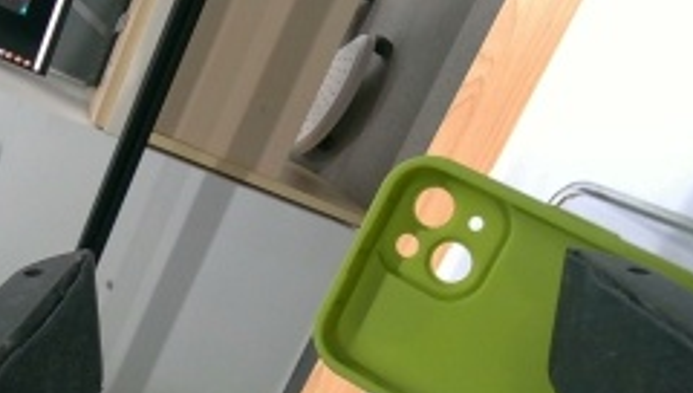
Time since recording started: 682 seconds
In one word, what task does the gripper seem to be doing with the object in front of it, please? Grasping
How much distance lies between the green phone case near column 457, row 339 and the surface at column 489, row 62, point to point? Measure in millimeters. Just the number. 258
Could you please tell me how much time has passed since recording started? 682 seconds
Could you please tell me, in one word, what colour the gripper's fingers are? Black
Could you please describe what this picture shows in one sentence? A green phone case with camera cutouts is seen between two dark gripper fingers, with a wooden edge, a white surface and a grey floor area around it.
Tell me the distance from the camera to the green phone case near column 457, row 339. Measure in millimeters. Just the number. 197
